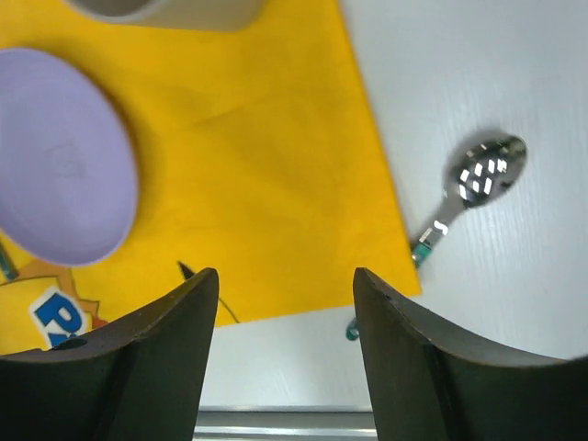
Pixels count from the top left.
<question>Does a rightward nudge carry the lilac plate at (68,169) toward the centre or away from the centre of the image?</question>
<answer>toward the centre</answer>
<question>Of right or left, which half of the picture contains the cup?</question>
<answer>left</answer>
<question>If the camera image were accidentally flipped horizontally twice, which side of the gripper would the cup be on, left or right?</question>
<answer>left</answer>
